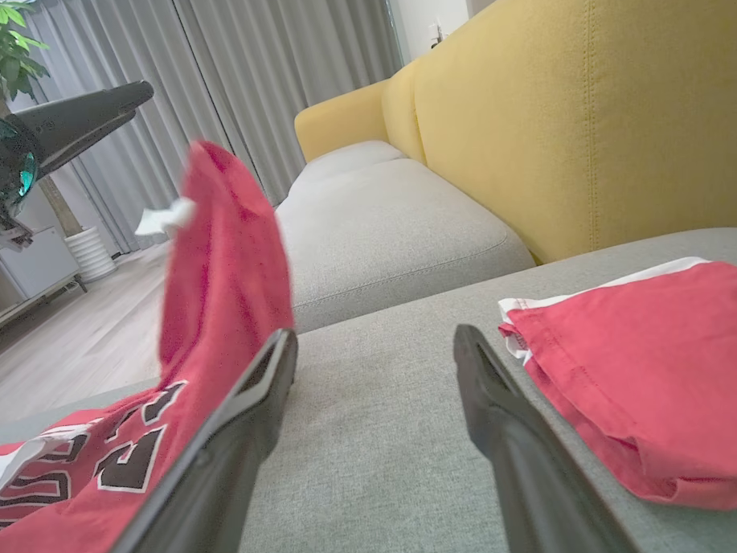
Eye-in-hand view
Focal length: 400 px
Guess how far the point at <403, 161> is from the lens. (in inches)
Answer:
I'd estimate 56.2 in.
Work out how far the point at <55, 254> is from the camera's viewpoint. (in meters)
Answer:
Looks like 2.568 m.
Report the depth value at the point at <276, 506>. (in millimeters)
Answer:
Maybe 207 mm.
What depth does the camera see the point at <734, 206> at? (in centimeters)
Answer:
That's 49.1 cm.
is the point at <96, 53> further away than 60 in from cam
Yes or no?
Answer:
Yes
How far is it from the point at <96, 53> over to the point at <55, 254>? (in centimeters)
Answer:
Close to 175.8 cm.
